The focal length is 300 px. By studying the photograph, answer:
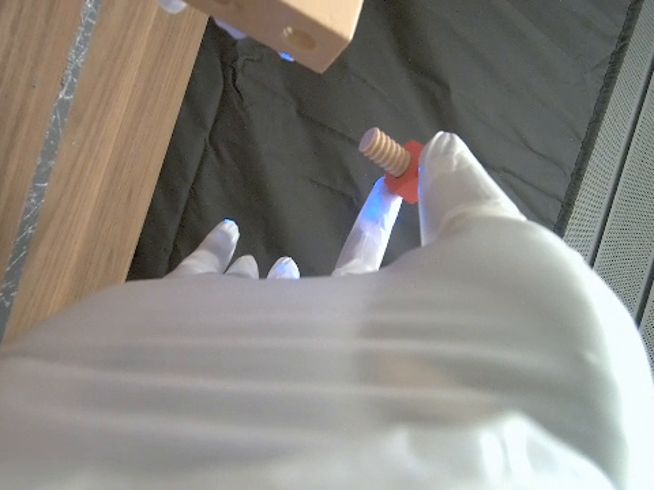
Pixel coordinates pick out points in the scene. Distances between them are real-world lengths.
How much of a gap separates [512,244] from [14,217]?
29.8 centimetres

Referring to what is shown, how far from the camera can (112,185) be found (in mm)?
329

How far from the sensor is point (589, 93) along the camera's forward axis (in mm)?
727

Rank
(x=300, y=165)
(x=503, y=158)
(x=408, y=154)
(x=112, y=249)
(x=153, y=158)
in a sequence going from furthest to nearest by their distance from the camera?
(x=503, y=158)
(x=300, y=165)
(x=153, y=158)
(x=112, y=249)
(x=408, y=154)

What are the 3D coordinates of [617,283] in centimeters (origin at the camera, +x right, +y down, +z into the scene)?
(118.1, 15.0, 134.1)

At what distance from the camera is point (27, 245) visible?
0.22 m

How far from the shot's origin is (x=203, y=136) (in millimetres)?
491

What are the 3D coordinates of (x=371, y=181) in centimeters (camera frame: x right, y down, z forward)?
(8.0, -10.9, 57.9)

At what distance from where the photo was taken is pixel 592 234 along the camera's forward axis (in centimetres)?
133.4

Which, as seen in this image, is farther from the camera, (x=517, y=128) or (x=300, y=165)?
(x=517, y=128)

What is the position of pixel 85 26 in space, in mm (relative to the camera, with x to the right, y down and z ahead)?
(-183, -152, 219)

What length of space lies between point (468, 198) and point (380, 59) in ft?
1.89

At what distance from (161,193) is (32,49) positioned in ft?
1.00

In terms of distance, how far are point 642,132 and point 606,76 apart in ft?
2.93

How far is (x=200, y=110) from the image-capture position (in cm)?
48.8

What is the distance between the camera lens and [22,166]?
19.7cm

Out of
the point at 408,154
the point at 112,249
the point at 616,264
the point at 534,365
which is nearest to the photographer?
the point at 534,365

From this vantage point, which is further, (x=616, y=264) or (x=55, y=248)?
(x=616, y=264)

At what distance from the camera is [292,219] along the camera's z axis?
1.761 feet

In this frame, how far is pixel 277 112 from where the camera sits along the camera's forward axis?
52.6 centimetres

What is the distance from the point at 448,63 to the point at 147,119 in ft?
1.81

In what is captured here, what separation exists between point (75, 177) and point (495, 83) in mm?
729

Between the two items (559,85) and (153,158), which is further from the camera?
(559,85)
